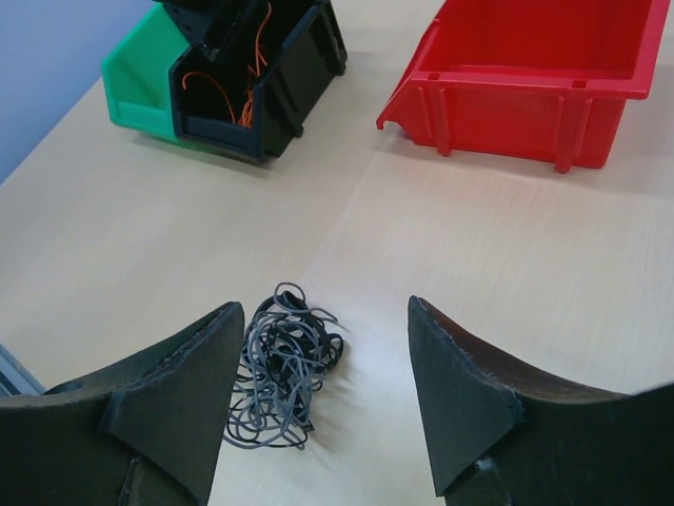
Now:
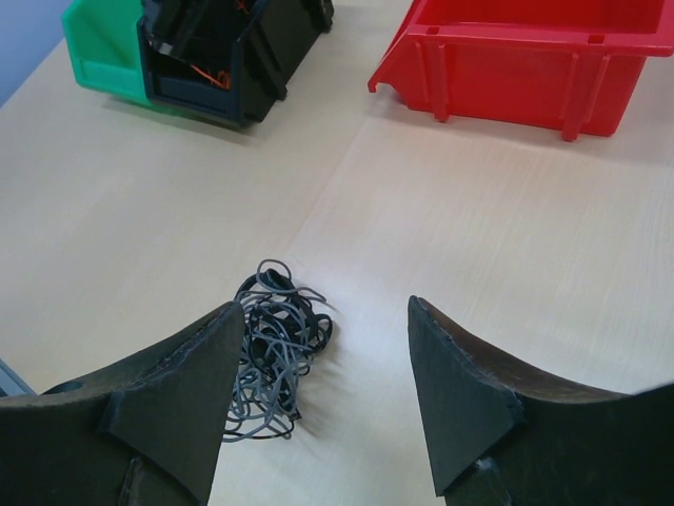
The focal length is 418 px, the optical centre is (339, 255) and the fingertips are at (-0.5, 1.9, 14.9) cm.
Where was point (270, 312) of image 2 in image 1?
[286, 331]
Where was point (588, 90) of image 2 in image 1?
[575, 127]
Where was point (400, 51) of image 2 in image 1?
[405, 93]
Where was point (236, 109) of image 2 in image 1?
[256, 145]
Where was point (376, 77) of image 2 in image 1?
[384, 116]
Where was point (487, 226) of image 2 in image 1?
[487, 250]
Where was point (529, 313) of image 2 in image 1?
[528, 331]
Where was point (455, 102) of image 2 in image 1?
[456, 138]
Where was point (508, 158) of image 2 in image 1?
[506, 189]
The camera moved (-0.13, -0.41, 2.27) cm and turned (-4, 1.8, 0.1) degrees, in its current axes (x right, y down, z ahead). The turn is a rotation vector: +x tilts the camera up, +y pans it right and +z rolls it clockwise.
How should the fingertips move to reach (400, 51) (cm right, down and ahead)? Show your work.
Match in image 1: (405, 93)
Lens distortion: small
With the camera's turn undone = (405, 93) rotated by (4, -1.8, -0.1) degrees = (393, 59)
Parallax in y = 59 - 51 = 8 px, too small to triangulate
Depth by eye ~ 27.3 cm
Right of the camera ~ 4.1 cm
Down from the camera ~ -13.5 cm
Offset = (right, down, depth) - fingertips = (4.1, -13.5, 27.3) - (-0.5, 1.9, 14.9) = (4.6, -15.4, 12.4) cm
Between the fingers? no
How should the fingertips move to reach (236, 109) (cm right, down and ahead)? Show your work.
Match in image 1: (256, 145)
Lens distortion: small
With the camera's turn undone = (256, 145) rotated by (4, -1.8, -0.1) degrees = (240, 112)
Parallax in x = 240 - 236 = 4 px, too small to triangulate
Depth by eye ~ 34.1 cm
Right of the camera ~ -8.4 cm
Down from the camera ~ -12.1 cm
Offset = (right, down, depth) - fingertips = (-8.4, -12.1, 34.1) - (-0.5, 1.9, 14.9) = (-7.9, -14.0, 19.2) cm
Between the fingers? no
